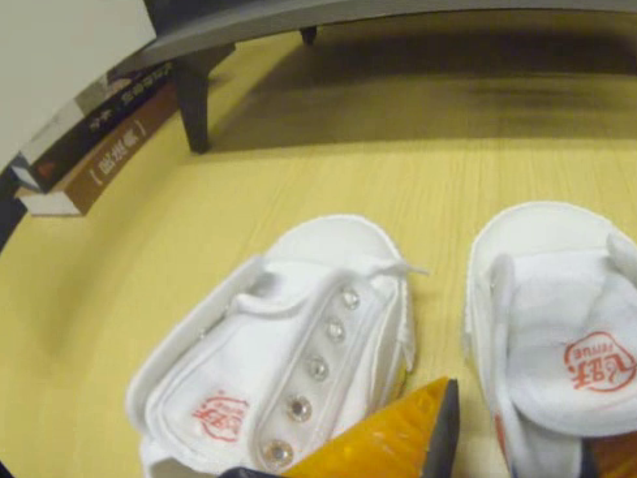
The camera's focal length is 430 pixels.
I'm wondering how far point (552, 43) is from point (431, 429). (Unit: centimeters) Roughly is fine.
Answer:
41 cm
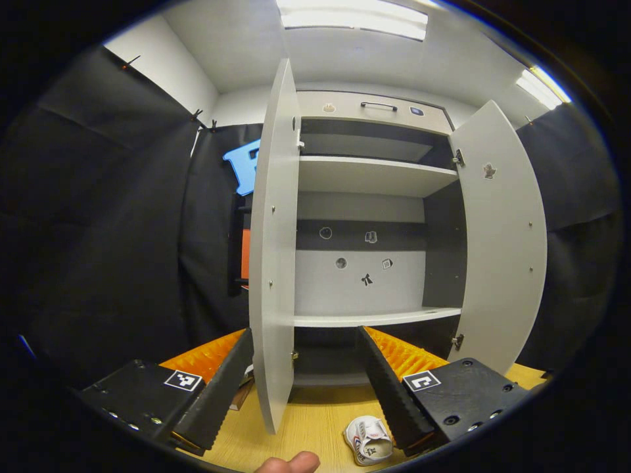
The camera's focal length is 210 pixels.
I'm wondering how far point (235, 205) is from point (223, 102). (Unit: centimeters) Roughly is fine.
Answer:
201 cm
